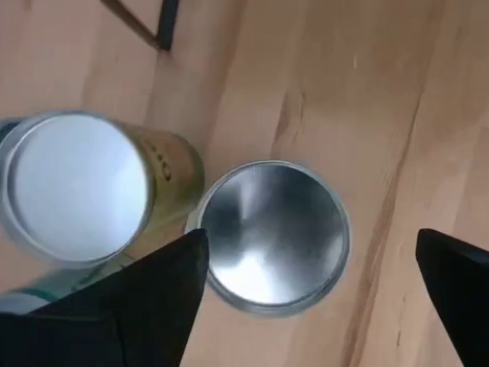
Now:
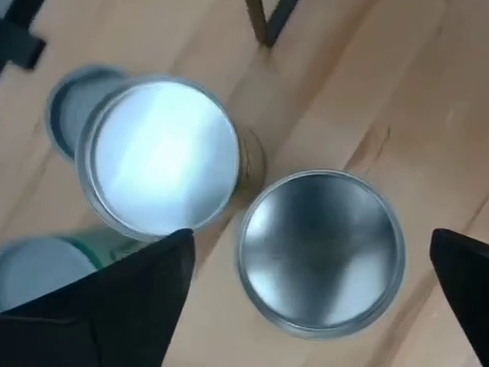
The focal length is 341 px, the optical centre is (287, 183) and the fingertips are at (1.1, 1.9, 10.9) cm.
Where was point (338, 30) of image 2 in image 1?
[225, 15]
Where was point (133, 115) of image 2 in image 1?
[41, 155]
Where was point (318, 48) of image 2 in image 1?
[213, 38]
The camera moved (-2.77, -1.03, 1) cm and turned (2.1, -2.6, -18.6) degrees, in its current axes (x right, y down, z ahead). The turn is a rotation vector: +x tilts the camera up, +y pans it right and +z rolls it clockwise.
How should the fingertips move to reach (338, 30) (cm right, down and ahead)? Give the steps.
In image 1: (225, 15)
Lens distortion: small
Without the rotation = (225, 15) rotated by (-2.1, 2.6, 18.6) degrees = (295, 22)
Disparity in x = 295 - 338 = -43 px
Pixels from centre = 295 - 287 = 8 px
Depth = (focal length * move right - pixels from centre * move ahead) / disparity = (341 * (-2.77) - 8 * 1) / (-43) = (-944.57 - 8) / (-43) = -952.57 / (-43) = 22.2 cm
Right of the camera = (x - centre x) * depth / focal length = (338 - 287) * 22.2 / 341 = 3.3 cm
Down from the camera = (y - centre y) * depth / focal length = (30 - 183) * 22.2 / 341 = -10.0 cm
From the fingertips = (right, down, depth) - fingertips = (3.3, -10.0, 22.2) - (1.1, 1.9, 10.9) = (2.2, -11.9, 11.3) cm
Would closing now pinch that exact spot? no
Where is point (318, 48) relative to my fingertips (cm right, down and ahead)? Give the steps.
In image 1: (213, 38)
Lens distortion: small
Without the rotation = (213, 38) rotated by (-2.1, 2.6, 18.6) degrees = (277, 40)
Disparity in x = 277 - 318 = -41 px
Pixels from centre = 277 - 287 = -10 px
Depth = (focal length * move right - pixels from centre * move ahead) / disparity = (341 * (-2.77) - (-10) * 1) / (-41) = (-944.57 - (-10)) / (-41) = -934.57 / (-41) = 22.8 cm
Right of the camera = (x - centre x) * depth / focal length = (318 - 287) * 22.8 / 341 = 2.1 cm
Down from the camera = (y - centre y) * depth / focal length = (48 - 183) * 22.8 / 341 = -9.0 cm
From the fingertips = (right, down, depth) - fingertips = (2.1, -9.0, 22.8) - (1.1, 1.9, 10.9) = (1.0, -10.9, 11.9) cm
Would closing now pinch that exact spot? no
